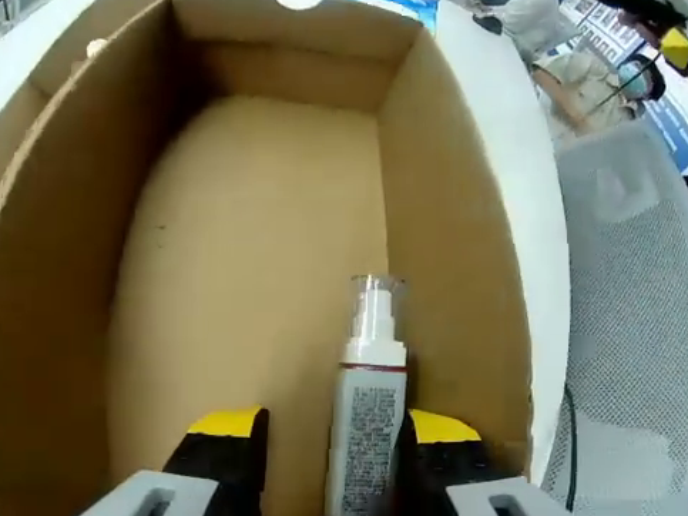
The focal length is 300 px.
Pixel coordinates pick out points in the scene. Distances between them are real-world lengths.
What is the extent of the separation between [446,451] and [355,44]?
20.5 cm

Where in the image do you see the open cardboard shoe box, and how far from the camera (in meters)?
(430,173), 0.131 meters

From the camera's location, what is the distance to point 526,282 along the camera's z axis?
197mm

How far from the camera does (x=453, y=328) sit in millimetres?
107

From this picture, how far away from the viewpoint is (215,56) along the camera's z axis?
149 mm

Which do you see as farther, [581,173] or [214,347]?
[581,173]

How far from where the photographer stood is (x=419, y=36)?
13.8 centimetres

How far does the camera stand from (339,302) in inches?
5.94

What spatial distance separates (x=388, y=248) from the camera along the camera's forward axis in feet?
0.556

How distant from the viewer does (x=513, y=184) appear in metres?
0.235

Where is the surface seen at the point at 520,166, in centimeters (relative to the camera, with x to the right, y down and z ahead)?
(17.6, -9.3, 25.2)

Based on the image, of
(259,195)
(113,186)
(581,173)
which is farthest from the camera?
(581,173)

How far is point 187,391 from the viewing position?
0.380 feet

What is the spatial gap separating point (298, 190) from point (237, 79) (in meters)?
0.096

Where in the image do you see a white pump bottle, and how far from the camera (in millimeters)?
(365, 422), 95 millimeters

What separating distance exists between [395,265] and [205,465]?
0.420ft

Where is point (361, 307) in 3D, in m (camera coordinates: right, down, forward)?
(0.007, 0.019, 0.117)

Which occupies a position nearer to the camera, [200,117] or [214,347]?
[214,347]

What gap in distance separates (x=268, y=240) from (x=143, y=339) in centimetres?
8.3

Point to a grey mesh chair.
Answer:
(643, 314)
